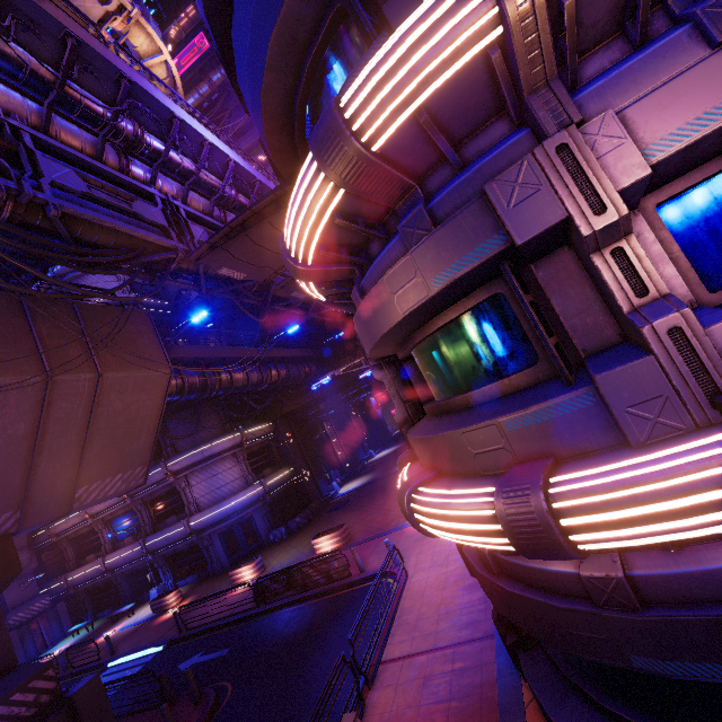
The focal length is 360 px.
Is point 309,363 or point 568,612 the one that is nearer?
point 568,612

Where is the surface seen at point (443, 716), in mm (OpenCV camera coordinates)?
(1654, 7098, 7199)

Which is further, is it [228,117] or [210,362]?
[228,117]

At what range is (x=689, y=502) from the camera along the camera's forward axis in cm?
282

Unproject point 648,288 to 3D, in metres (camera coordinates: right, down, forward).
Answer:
(2.71, -0.69, 3.41)

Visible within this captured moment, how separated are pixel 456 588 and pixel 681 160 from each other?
38.7ft

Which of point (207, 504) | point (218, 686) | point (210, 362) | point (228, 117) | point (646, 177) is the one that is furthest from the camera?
point (228, 117)

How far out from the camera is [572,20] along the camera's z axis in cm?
332

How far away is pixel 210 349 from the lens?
19.6m

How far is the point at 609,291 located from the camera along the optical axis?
355 cm

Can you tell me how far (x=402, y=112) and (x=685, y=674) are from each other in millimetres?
6373

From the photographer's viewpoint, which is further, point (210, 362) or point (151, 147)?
point (210, 362)

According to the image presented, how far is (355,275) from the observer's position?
6.32m

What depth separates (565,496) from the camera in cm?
336

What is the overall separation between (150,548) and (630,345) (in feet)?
112

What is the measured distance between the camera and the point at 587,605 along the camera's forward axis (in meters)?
4.18

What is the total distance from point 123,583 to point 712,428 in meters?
39.5

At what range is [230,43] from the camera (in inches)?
315

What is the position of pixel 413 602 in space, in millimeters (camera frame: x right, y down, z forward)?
(1670, 7703, 11492)

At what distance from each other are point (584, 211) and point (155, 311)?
4290 cm

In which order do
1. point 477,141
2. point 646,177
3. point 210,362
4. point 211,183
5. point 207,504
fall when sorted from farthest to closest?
point 207,504
point 210,362
point 211,183
point 477,141
point 646,177

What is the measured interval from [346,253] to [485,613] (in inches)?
386

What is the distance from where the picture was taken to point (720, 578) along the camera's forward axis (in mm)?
3439
